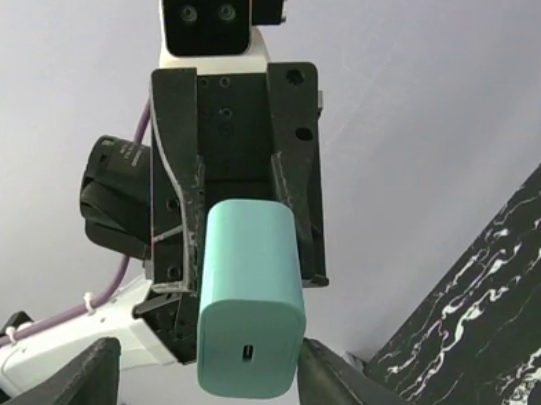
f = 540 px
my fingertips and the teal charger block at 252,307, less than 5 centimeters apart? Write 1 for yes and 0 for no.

1

